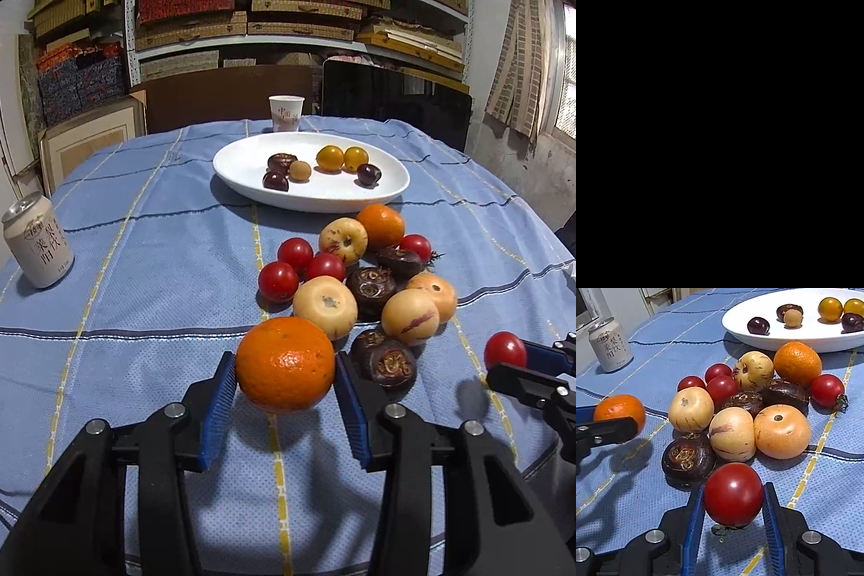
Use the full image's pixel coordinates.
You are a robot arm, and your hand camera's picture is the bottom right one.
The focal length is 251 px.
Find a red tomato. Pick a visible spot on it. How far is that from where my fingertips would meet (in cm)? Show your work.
Where the fingertips would meet: pixel (736, 496), depth ≈ 12.9 cm
Red tomato: pixel (733, 494), depth ≈ 10.8 cm
Forward = object depth - fingertip depth = 10.8 - 12.9 = -2.1 cm
Right of the fingertips ≈ -0.2 cm
Down from the fingertips ≈ -0.7 cm
Straight-line distance = sqrt(forward^2 + right^2 + down^2) = sqrt((-2.1)^2 + (-0.2)^2 + (-0.7)^2) = 2.2 cm
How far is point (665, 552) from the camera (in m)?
0.073
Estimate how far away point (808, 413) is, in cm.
21.4
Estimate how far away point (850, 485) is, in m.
0.150
